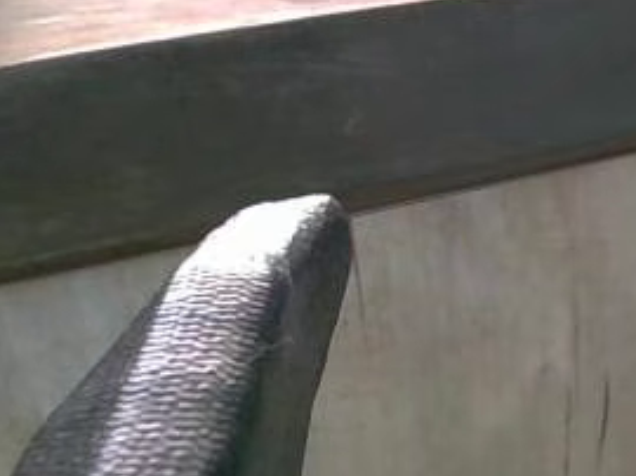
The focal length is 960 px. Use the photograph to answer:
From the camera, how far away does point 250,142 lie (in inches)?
14.00

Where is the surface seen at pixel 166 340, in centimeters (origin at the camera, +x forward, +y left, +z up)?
(7.3, 1.1, -0.7)

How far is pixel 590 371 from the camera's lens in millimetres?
482

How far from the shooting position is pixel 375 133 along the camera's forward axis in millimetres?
364

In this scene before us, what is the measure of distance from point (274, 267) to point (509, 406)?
42.0 cm

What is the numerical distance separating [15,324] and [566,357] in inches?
9.94

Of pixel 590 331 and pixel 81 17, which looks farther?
pixel 590 331

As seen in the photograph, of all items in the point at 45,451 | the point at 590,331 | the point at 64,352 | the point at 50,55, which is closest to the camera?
the point at 45,451

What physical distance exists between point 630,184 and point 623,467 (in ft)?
0.611

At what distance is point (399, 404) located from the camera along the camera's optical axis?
46.4cm

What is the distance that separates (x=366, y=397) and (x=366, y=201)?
4.43 inches

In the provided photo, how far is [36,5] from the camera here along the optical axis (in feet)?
1.269

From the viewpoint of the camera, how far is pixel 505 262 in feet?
1.418

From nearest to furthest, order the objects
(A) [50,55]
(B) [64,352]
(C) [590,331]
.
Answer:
(A) [50,55], (B) [64,352], (C) [590,331]

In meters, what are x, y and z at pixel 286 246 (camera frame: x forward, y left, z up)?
(0.085, 0.003, -0.001)

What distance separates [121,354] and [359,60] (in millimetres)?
284

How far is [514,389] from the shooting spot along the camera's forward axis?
1.563ft

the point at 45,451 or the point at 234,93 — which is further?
the point at 234,93

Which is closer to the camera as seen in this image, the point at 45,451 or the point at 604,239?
the point at 45,451

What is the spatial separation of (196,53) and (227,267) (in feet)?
0.861

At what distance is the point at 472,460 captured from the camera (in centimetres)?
49.6

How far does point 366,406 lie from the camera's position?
0.460m

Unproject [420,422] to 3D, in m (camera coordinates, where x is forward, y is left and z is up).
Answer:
(0.473, -0.050, -0.089)
